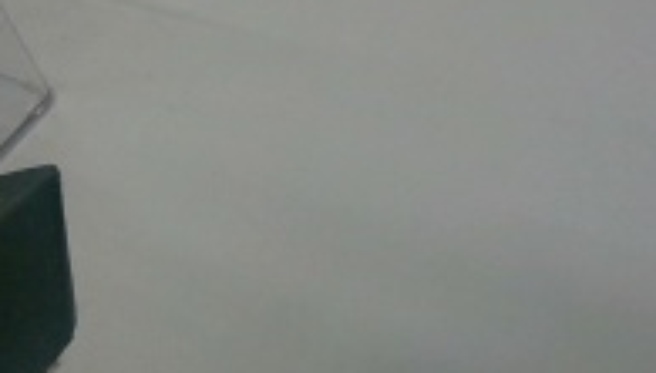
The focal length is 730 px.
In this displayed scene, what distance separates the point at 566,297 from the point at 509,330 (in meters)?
0.016

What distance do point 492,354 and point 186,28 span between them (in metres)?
0.150

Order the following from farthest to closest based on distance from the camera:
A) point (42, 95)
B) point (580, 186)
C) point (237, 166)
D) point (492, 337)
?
point (42, 95), point (237, 166), point (580, 186), point (492, 337)

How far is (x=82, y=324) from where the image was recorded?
7.31 inches

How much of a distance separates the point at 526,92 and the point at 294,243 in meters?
0.081

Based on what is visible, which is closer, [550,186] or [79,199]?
[550,186]

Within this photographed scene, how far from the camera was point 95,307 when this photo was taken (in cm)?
18.8

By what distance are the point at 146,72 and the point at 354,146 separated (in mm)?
78

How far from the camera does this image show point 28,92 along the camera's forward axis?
0.228 meters

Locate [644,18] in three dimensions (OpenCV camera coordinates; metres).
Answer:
(0.098, -0.052, 0.221)

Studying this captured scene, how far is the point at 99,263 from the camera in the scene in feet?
0.641

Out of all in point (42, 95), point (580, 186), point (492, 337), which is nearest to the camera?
point (492, 337)

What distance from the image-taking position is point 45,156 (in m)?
0.222

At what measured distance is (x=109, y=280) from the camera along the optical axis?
0.192 m

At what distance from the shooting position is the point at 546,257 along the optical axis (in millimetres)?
178

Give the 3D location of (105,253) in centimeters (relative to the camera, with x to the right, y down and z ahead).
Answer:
(-5.9, 1.8, 19.7)

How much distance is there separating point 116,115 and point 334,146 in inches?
2.81

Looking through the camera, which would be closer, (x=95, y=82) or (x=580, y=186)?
(x=580, y=186)

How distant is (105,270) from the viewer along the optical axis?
7.65 inches

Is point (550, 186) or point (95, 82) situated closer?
point (550, 186)

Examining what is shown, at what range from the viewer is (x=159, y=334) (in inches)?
7.13

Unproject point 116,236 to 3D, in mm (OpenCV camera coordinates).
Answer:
(-57, 13, 200)

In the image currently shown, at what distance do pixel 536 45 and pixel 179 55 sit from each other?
11.5 cm
